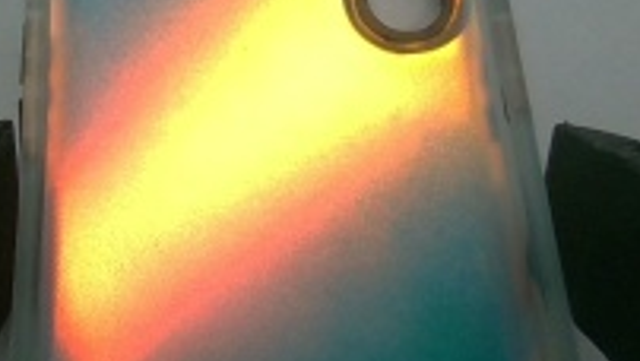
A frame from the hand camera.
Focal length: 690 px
Where along the depth axis is pixel (23,36), counting from the camera?
=> 92 mm
What's the depth of pixel (96,112) in this frame?
=> 89 mm
How much farther than pixel (264,134) is pixel (549,7) from the camera?
=> 35 mm
i need the depth for pixel (480,254)
=> 89 mm
Is pixel (270,137) more distant from the camera than 47 mm? (Y/N)
=> Y
Tell me how far into the scene pixel (245,229) sits, measured from the camera.
=> 87 mm
What is the Euclidean distance between pixel (23,36) and pixel (480,254)?
=> 68 mm
Distance, pixel (96,112) to pixel (270,137)?
=> 24 mm
